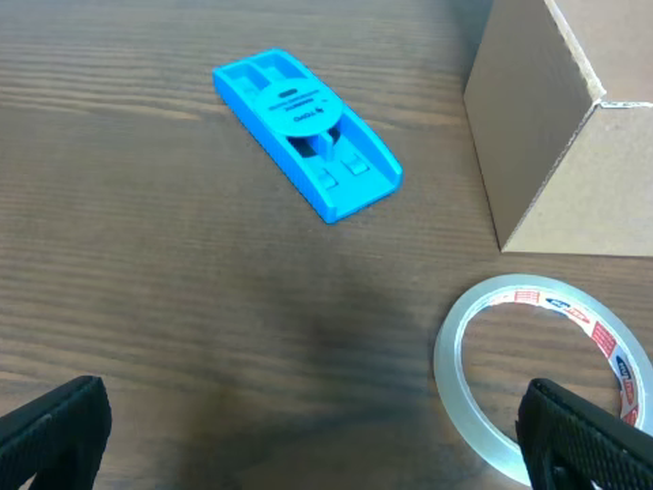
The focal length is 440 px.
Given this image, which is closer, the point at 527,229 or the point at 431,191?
the point at 527,229

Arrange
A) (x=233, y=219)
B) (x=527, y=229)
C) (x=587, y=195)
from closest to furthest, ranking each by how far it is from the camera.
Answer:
(x=587, y=195), (x=527, y=229), (x=233, y=219)

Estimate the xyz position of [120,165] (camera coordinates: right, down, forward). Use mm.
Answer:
(-128, -49, 269)

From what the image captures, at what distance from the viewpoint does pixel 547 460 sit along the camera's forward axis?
8.6 centimetres

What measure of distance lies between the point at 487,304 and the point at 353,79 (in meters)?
0.193

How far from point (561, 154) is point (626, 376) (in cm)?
10.3

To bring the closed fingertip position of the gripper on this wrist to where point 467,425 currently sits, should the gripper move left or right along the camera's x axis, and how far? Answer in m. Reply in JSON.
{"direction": "right", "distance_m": 0.062}

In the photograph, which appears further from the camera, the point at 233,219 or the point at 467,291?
the point at 233,219

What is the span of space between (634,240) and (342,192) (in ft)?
0.507

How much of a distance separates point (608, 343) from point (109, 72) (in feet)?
1.178

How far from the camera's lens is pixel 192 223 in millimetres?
245

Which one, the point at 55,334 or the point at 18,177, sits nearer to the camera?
the point at 55,334

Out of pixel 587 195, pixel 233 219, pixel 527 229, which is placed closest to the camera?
pixel 587 195

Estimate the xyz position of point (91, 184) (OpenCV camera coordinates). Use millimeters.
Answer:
(-141, -36, 258)

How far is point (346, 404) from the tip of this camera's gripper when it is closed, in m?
0.104

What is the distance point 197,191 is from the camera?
0.848ft

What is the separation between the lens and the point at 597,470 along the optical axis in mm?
72

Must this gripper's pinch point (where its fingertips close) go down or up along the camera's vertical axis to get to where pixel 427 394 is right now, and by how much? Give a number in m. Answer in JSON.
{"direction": "down", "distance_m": 0.032}

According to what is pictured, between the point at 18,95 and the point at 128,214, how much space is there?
15.0 centimetres

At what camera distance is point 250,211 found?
0.824ft

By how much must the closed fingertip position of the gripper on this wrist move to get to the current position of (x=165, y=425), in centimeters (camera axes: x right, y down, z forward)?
(-6.4, 4.3, 8.9)

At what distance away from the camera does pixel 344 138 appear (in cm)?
27.4

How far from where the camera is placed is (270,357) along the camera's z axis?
20.3cm

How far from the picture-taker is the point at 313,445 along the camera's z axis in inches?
7.18

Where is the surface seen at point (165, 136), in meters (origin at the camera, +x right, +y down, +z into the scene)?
(-0.105, -0.071, 0.284)

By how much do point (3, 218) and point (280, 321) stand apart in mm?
172

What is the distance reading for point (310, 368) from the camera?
0.660 feet
